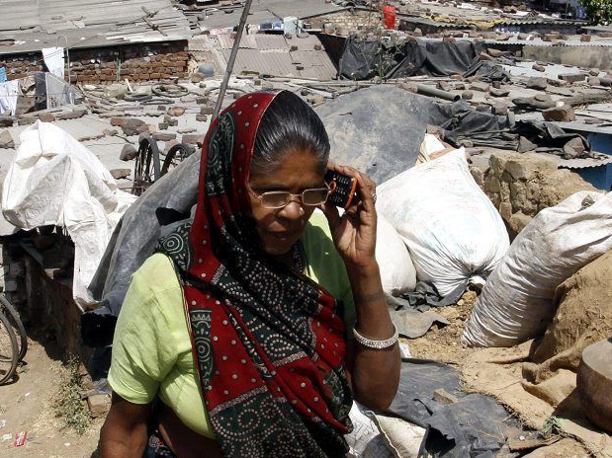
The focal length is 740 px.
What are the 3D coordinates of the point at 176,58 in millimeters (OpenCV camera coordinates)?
(-2578, -3397, 14891)

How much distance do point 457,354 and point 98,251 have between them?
8.16ft

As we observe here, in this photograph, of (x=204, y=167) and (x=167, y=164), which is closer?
(x=204, y=167)

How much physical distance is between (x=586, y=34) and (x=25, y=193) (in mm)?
14446

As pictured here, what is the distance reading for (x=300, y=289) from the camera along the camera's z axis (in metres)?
1.48

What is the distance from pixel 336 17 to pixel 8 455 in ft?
50.5

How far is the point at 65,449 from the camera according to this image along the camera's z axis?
16.2 ft

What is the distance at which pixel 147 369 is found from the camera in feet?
4.70

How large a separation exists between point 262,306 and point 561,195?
10.9ft

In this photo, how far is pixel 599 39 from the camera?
14842mm

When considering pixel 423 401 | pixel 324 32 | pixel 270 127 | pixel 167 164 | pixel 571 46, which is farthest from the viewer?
pixel 324 32

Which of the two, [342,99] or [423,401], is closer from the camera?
[423,401]

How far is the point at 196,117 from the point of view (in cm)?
906

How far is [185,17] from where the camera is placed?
17736mm

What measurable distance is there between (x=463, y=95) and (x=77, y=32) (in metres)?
10.2

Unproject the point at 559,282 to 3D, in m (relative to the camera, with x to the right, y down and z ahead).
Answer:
(1.24, 0.26, 3.64)

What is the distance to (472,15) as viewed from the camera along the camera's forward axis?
2007cm

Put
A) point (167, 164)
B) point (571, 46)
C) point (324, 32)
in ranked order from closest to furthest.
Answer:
point (167, 164)
point (571, 46)
point (324, 32)

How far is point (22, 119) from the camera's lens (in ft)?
29.8

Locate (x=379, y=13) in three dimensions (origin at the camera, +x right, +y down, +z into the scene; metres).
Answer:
(1.85, -5.47, 18.86)

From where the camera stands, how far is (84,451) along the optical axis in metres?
4.86

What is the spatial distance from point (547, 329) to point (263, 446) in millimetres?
2437

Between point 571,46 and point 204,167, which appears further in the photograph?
point 571,46
